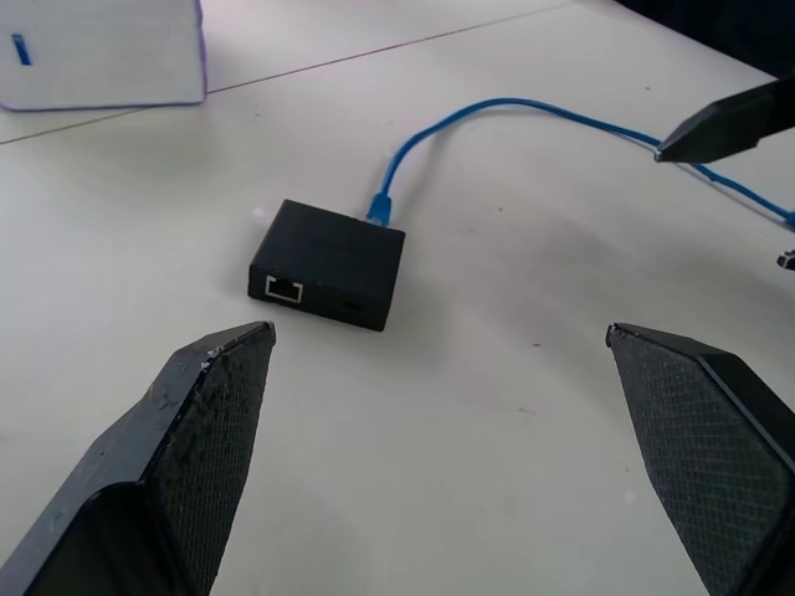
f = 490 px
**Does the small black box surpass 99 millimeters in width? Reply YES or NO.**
NO

